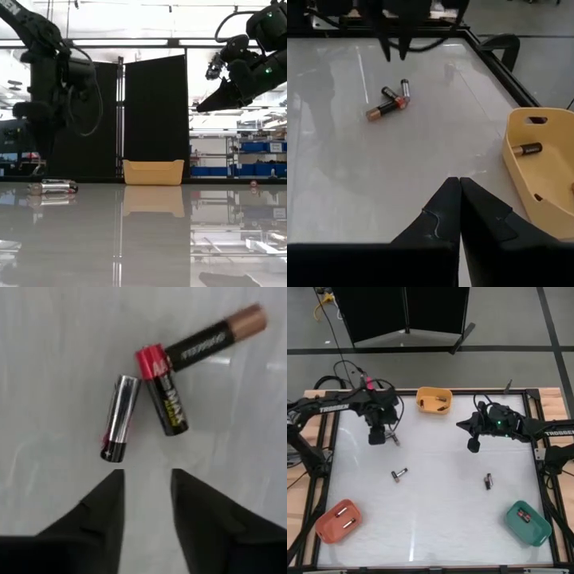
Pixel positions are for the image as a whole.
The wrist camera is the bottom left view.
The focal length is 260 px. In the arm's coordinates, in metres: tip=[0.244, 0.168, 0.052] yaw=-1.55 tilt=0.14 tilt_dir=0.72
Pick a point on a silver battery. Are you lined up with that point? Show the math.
Silver battery: at (119, 416)
Spot straight below the gripper: (146, 451)
Offset right in the picture ≈ -0.014 m
Offset up in the picture ≈ 0.021 m
Picture right, in the arm's axes = (cos(yaw), sin(yaw)) = (cos(-1.55), sin(-1.55)) = (0.021, -1.000)
Picture up, in the arm's axes = (-sin(yaw), cos(yaw)) = (1.000, 0.021)
Move = offset right · picture right + offset up · picture up = -0.014 · (0.021, -1.000) + 0.021 · (1.000, 0.021) = (0.021, 0.014) m
Target = tip + move = (0.244, 0.168) + (0.021, 0.014) = (0.265, 0.182) m
Distance to move = √(0.021² + 0.014²) = 0.025 m
Lined up (within 0.02 m)? 0.025 ≥ 0.02, so no
